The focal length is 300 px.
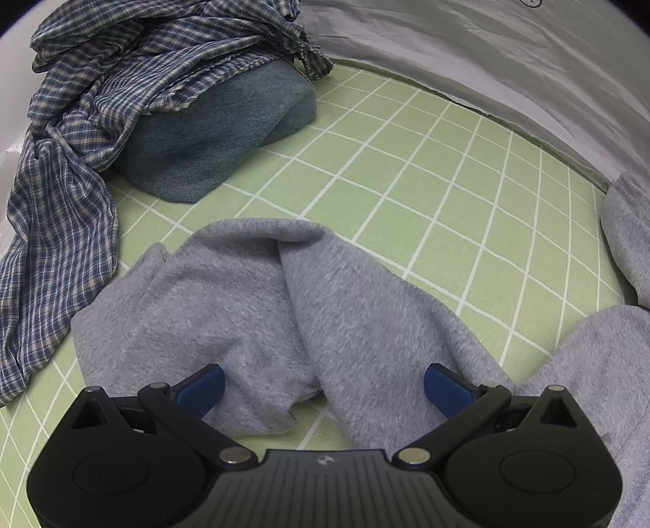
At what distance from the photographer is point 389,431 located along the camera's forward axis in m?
0.122

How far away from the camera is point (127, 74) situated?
171 millimetres

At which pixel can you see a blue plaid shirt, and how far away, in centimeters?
[93, 134], 16.2 centimeters

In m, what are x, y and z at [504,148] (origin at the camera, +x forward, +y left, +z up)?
(0.235, -0.176, 0.143)

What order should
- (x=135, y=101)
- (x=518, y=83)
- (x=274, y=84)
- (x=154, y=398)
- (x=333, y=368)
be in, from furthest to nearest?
(x=518, y=83) → (x=274, y=84) → (x=135, y=101) → (x=333, y=368) → (x=154, y=398)

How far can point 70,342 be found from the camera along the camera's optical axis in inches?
6.16

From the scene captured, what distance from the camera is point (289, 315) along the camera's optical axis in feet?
0.507

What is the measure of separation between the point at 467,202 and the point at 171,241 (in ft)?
0.708

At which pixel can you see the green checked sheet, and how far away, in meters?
(447,194), 0.204 meters

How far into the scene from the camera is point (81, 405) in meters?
0.067

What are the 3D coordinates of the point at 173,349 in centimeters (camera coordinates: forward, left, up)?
(14.2, 7.9, -2.9)

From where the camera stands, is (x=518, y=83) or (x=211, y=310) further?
(x=518, y=83)

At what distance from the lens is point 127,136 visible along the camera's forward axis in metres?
0.159

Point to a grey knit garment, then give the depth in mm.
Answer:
[260, 308], 155 mm

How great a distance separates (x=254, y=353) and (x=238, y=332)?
15mm

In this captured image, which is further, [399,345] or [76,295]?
[76,295]

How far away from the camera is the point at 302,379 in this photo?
0.136 m

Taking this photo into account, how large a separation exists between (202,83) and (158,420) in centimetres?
21.2

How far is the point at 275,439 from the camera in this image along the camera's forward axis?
0.138 meters

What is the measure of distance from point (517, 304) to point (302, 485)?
175 millimetres
